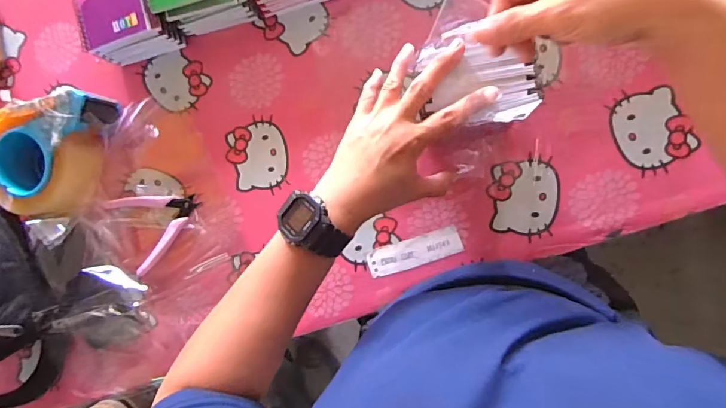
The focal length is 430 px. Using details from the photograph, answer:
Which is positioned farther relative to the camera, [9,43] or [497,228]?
[9,43]

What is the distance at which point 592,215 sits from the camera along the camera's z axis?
0.456 metres

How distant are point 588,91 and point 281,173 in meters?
0.347

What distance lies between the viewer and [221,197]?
1.726ft

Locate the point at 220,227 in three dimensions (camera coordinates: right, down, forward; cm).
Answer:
(-17.5, 2.9, 53.0)

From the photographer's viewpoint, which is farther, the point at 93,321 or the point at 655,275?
the point at 655,275

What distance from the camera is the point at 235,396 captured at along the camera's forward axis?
1.147 feet

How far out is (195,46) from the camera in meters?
0.530

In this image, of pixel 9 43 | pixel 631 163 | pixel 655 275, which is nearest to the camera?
pixel 631 163

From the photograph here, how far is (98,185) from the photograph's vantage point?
0.546 m

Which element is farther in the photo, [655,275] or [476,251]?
[655,275]

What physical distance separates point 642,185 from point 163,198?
541 millimetres

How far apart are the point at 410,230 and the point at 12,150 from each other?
18.89 inches

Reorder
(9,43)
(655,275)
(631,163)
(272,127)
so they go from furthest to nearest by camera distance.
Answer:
1. (655,275)
2. (9,43)
3. (272,127)
4. (631,163)

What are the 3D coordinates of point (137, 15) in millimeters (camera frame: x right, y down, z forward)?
(-248, -208, 476)

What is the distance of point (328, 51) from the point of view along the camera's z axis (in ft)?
1.643

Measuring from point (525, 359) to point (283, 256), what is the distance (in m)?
0.194

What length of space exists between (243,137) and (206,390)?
290 millimetres

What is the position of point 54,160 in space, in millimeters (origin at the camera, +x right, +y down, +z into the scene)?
(-358, -51, 501)

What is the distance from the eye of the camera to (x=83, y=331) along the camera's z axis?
1.737ft

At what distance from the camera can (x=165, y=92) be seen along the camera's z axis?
0.535 m

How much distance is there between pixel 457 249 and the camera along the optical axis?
1.577 ft

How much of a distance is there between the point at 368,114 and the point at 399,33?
0.168 meters
